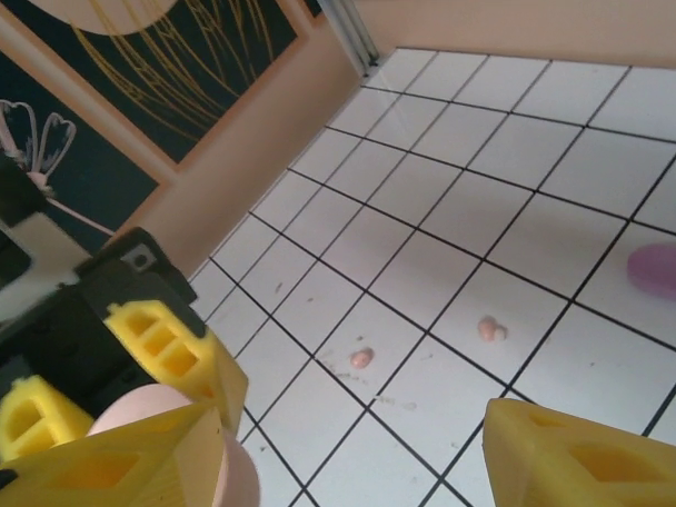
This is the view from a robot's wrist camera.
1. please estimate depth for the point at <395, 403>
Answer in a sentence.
The range from the camera to the point at <395, 403> is 434 mm.
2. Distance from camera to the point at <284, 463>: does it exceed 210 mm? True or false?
true
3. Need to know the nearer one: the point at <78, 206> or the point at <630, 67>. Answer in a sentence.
Of the point at <78, 206> and the point at <630, 67>, the camera is closer to the point at <630, 67>.
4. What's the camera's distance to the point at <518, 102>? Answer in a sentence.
The camera sees the point at <518, 102> at a depth of 574 mm.
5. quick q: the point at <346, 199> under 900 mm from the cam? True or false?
true
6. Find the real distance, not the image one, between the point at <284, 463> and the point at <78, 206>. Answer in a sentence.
The Euclidean distance from the point at <284, 463> to the point at <78, 206> measures 482 mm.
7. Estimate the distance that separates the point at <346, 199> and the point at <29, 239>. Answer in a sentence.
The distance separating the point at <346, 199> and the point at <29, 239> is roughly 499 mm.
